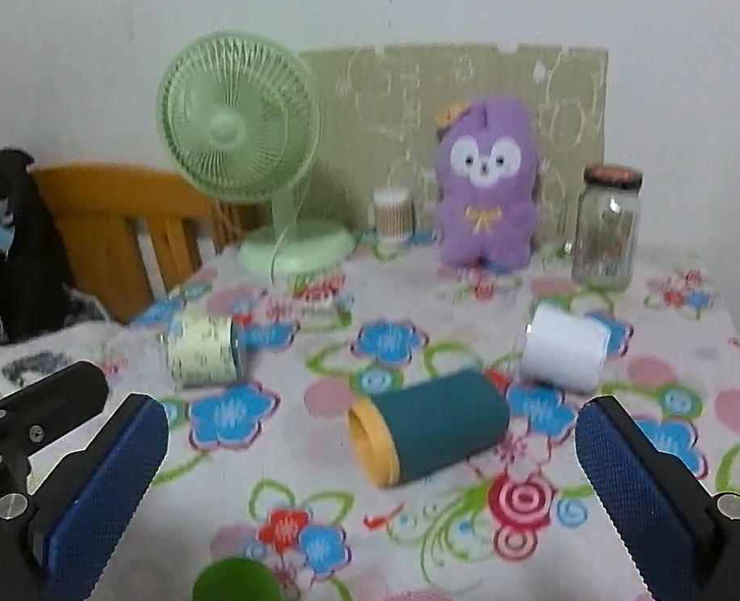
Query: closer to camera: the spot at pixel [127, 305] or the spot at pixel [34, 369]?
Result: spot at pixel [34, 369]
Query: Tell me: the spot at pixel [290, 335] or the spot at pixel [382, 380], which is nearer the camera?
Result: spot at pixel [382, 380]
Query: i need the depth for the spot at pixel [659, 25]
Answer in cm. A rough figure will do. Just the number.
Result: 49
Query: Let me know the depth of the spot at pixel [243, 398]. Answer in cm. A rough figure will do. Just the number.
Result: 44
Query: Depth to the spot at pixel [198, 530], please. Answer in cm. A rough figure will do. Just the number.
Result: 31
Query: How long would a straight line from the spot at pixel [659, 25] to the spot at pixel [34, 369] be (cm)? A rough figure will do. Just the number.
Result: 101
